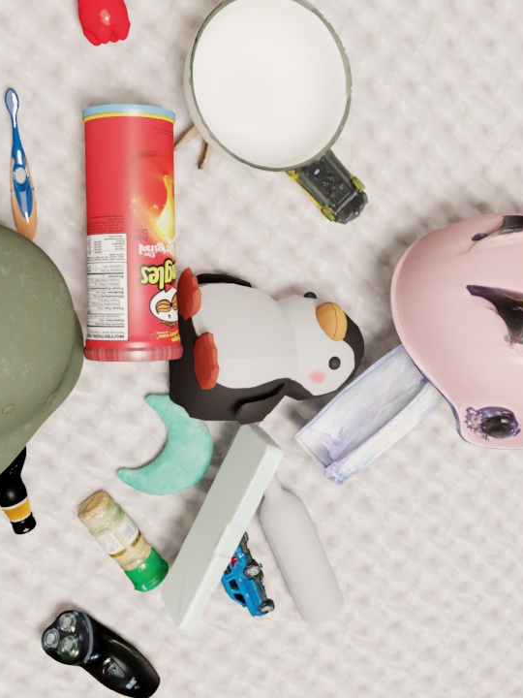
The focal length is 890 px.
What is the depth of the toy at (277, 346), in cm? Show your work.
Edge pixels: (169, 362), (361, 362)
Real size across the line of sight: about 18.5 cm
Size in the image = 361 - 169 = 192 px
Distance from the camera = focal length * real size / size in the image = 890 * 18.5 / 192 = 85.8 cm
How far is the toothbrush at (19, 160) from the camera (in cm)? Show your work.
Edge pixels: (7, 88), (28, 239)
Real size across the line of sight: about 13.6 cm
Size in the image = sqrt((28 - 7)^2 + (239 - 88)^2) = 152 px
Distance from the camera = focal length * real size / size in the image = 890 * 13.6 / 152 = 79.6 cm
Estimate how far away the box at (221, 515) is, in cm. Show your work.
Edge pixels: (266, 433), (172, 620)
Real size across the line of sight: about 20.4 cm
Size in the image = sqrt((266 - 172)^2 + (620 - 433)^2) = 209 px
Distance from the camera = focal length * real size / size in the image = 890 * 20.4 / 209 = 86.9 cm
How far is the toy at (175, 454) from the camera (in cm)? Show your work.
Edge pixels: (168, 395), (133, 488)
Real size across the line of sight: about 10.0 cm
Size in the image = sqrt((168 - 133)^2 + (488 - 395)^2) = 99 px
Distance from the camera = focal length * real size / size in the image = 890 * 10.0 / 99 = 89.9 cm
